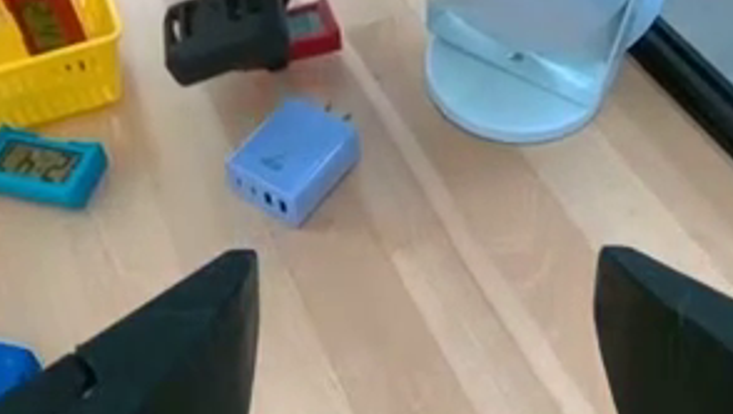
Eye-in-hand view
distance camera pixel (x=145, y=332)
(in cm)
8.0 centimeters
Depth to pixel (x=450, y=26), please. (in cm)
46.2 centimeters
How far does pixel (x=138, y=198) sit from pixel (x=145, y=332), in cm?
36.1 centimeters
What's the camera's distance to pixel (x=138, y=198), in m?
0.427 meters
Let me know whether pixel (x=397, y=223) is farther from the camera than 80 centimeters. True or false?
False
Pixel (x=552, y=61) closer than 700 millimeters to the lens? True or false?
True
